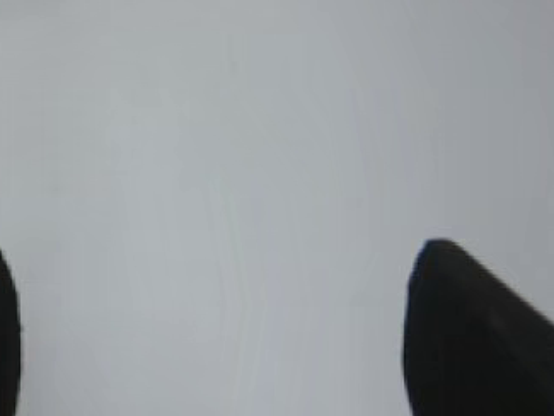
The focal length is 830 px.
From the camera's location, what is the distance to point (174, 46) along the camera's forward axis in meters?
0.431

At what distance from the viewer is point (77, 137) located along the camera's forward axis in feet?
1.320

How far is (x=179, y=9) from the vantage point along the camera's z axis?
17.54 inches

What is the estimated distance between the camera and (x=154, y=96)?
0.415 m

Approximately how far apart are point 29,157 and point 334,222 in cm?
14.9

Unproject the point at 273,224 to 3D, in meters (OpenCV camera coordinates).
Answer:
(-0.002, 0.007, 0.378)

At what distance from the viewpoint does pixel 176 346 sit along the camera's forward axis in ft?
1.145

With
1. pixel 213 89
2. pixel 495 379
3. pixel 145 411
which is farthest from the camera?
pixel 213 89

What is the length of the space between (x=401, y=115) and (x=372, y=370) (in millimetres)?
129

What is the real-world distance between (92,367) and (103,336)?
1.3 centimetres

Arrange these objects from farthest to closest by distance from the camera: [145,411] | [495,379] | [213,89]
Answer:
[213,89], [145,411], [495,379]

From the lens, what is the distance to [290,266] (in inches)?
14.49

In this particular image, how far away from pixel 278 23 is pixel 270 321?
0.554 feet

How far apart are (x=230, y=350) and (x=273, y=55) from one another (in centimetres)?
16.0

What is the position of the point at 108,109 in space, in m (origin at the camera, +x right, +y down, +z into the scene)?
(-0.084, -0.049, 0.411)

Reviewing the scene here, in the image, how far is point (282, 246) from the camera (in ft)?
1.222

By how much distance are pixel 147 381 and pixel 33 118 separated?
0.487 ft

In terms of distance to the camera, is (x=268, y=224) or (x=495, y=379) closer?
(x=495, y=379)

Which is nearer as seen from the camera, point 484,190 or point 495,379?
point 495,379

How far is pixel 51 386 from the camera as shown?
1.118ft

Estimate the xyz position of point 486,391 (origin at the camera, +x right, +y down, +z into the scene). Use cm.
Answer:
(2.3, 2.0, 9.5)

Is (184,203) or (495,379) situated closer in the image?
(495,379)

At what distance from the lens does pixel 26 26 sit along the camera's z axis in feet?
1.441
